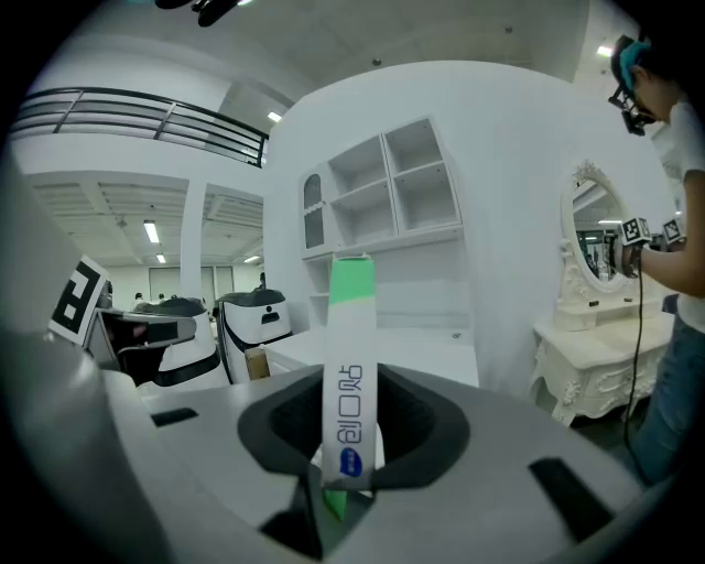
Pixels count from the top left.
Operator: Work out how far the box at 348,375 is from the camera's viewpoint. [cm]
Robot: 8 cm.
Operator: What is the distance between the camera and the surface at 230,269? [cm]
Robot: 527 cm.
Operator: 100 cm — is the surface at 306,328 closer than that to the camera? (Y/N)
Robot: N.
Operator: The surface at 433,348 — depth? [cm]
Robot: 66 cm.
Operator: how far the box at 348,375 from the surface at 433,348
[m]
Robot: 0.71 m.
